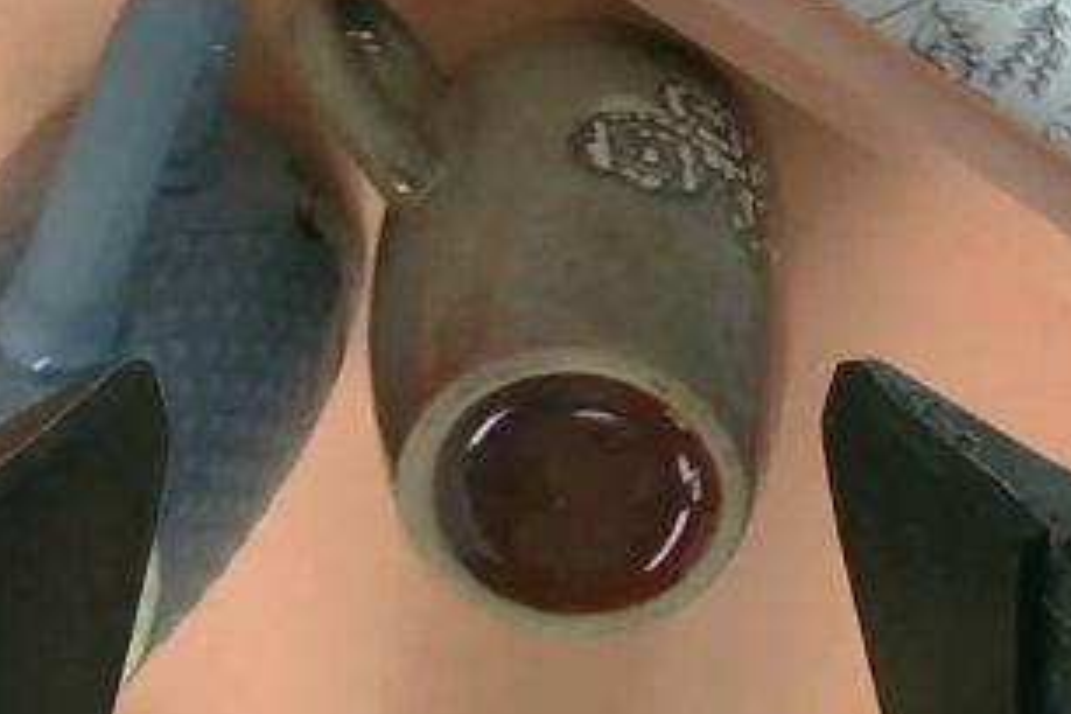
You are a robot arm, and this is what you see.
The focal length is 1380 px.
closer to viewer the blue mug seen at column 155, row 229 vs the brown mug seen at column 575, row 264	brown mug
